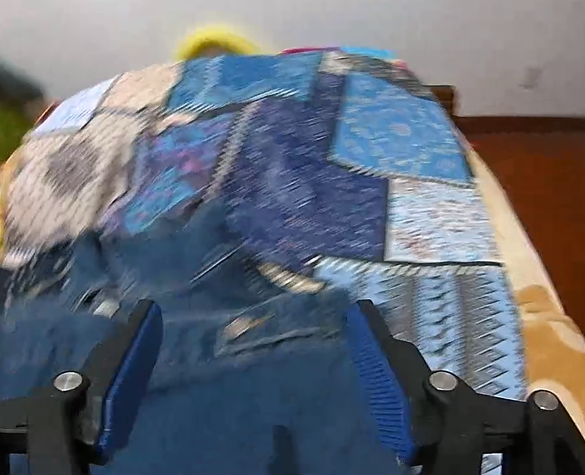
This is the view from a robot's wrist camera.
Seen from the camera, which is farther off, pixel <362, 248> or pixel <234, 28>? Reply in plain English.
Of pixel <362, 248> and pixel <234, 28>, the more distant from the viewpoint is pixel <234, 28>.
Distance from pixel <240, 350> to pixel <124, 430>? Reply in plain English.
The distance of pixel <124, 430> from pixel <240, 350> is about 0.194 m.
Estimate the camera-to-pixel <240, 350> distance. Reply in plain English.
In this image, the depth of pixel <240, 350> is roughly 0.262 m.
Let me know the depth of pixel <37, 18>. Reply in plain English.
Pixel <37, 18> is at a depth of 1.082 m.
